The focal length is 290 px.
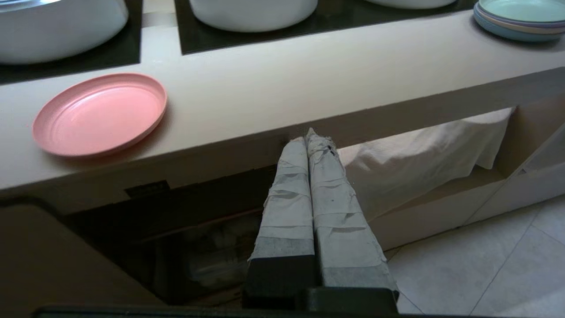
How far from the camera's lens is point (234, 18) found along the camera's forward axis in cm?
59.0

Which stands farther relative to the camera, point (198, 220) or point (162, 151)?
point (198, 220)

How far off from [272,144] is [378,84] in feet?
0.745

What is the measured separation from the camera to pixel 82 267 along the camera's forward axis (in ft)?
1.843

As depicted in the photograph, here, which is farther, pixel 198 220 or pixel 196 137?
pixel 198 220

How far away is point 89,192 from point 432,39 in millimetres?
725

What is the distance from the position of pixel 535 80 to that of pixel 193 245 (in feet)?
3.275

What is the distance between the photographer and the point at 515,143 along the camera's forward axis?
92.3cm

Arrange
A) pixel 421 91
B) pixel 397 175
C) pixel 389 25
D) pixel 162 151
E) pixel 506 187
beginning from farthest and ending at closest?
pixel 506 187, pixel 397 175, pixel 389 25, pixel 421 91, pixel 162 151

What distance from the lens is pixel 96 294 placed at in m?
0.668

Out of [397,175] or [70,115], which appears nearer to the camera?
[70,115]

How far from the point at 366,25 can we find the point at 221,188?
0.576 metres

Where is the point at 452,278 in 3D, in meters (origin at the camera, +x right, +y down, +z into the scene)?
(0.703, 0.499, 1.174)

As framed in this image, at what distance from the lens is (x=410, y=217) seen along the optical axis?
1.018 metres

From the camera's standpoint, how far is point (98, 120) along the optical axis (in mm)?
449

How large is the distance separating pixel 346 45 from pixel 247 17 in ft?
0.708

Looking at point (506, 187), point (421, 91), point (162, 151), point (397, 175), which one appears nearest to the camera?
point (162, 151)

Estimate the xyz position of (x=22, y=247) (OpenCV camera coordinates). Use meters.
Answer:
(-0.433, 0.144, 0.459)

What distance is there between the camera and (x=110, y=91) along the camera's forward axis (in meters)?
0.493

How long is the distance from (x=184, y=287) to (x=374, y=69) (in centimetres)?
92.3

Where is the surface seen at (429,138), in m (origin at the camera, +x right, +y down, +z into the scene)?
(0.428, -0.062, 0.830)

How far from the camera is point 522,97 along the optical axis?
597 mm

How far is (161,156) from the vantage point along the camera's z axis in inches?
16.14
